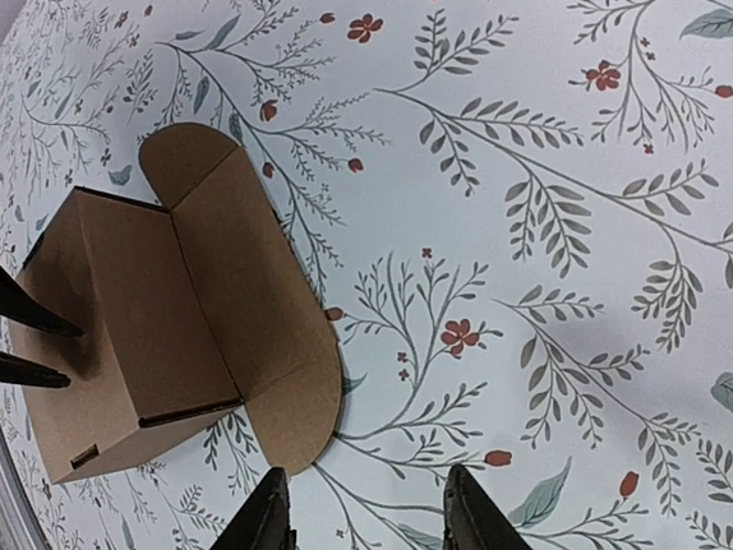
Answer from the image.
distance from camera to point <179, 423>? Roughly is fine. Reply in plain English.
The estimated depth of point <179, 423> from the camera is 16 centimeters.
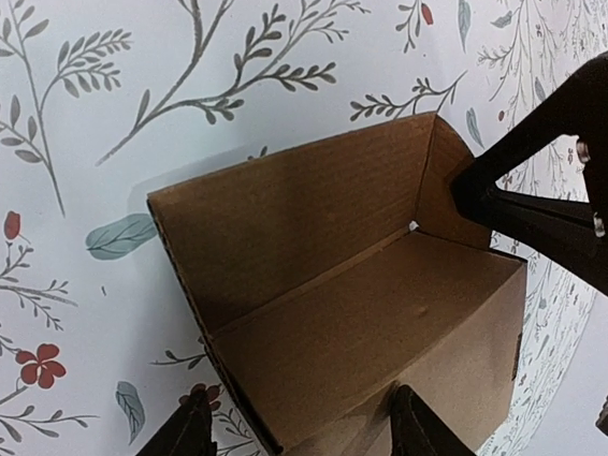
distance from camera to point <78, 280>? Roughly is fine. Reply in plain English.
The estimated depth of point <78, 280> from the camera is 10 centimeters.
